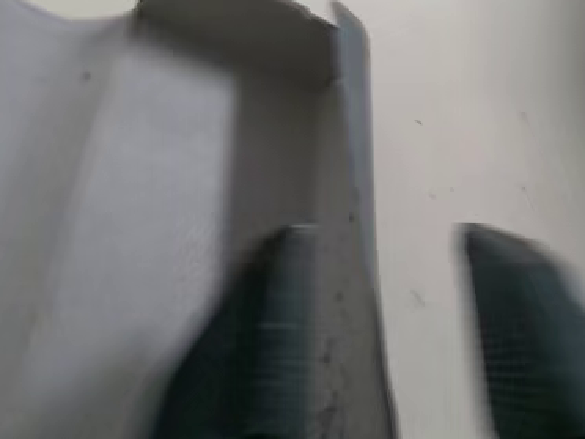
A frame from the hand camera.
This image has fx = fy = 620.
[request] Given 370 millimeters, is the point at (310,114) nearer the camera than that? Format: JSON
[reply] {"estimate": true}
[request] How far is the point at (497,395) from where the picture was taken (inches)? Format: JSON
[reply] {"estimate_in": 3.0}
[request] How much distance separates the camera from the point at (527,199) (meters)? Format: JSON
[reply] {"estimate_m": 0.191}
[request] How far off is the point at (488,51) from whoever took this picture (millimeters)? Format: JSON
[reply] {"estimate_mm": 224}
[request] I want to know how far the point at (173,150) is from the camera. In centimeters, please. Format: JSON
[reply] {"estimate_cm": 15.9}
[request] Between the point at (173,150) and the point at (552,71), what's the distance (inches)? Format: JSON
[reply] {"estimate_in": 6.0}
